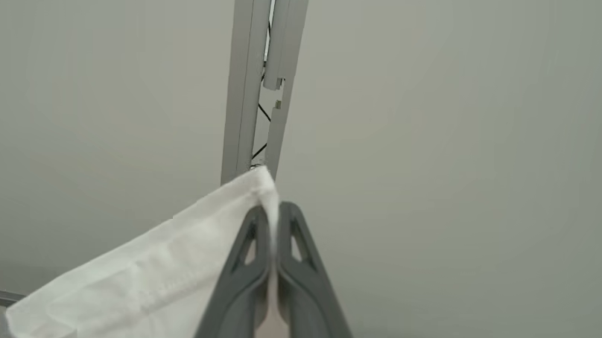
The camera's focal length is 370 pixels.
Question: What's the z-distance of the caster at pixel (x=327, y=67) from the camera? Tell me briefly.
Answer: I can't see the caster here.

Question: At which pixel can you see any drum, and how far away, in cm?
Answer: I don't see the drum anywhere in the frame.

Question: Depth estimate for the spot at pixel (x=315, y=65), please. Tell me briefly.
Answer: I'd estimate 39.1cm.

